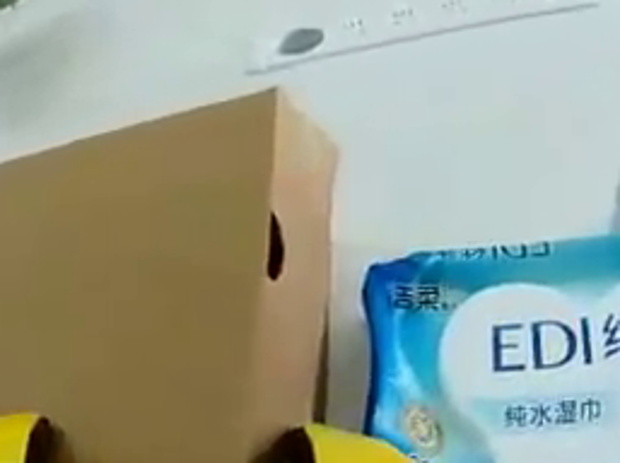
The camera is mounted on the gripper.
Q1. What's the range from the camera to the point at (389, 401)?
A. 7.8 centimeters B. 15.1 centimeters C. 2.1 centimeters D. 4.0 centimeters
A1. B.

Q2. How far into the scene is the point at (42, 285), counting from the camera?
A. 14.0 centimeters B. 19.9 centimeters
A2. A.

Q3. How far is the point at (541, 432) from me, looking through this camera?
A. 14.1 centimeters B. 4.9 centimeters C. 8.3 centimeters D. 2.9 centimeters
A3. A.

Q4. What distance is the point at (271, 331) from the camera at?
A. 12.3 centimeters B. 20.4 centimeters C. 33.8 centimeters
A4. A.

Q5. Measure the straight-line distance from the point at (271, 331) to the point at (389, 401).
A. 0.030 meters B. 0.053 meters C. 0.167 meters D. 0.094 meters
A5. B.

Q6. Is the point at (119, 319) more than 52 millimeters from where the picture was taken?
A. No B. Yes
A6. B.

